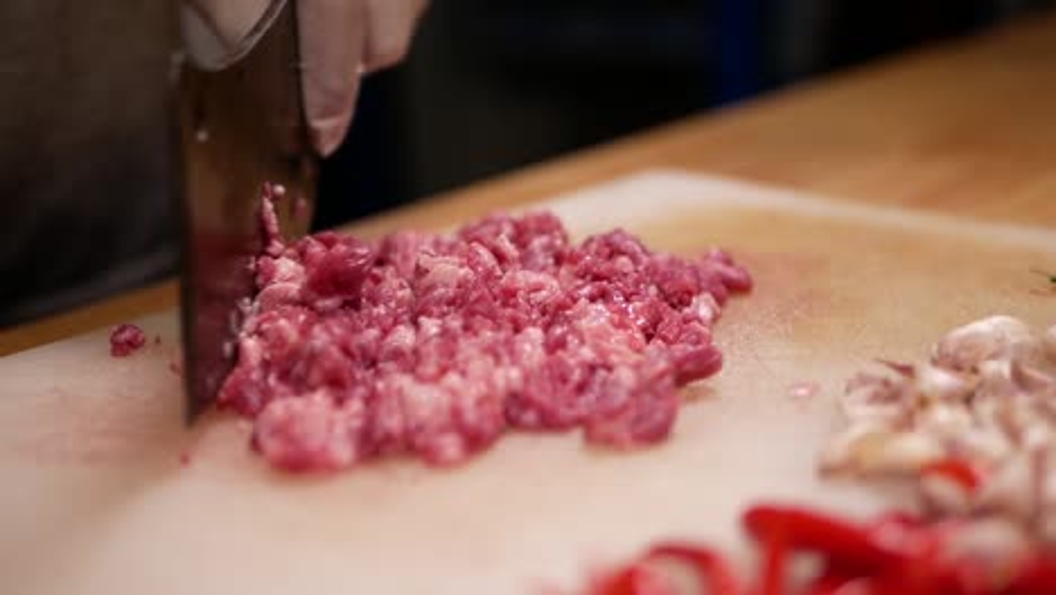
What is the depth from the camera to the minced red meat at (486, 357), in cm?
34.1
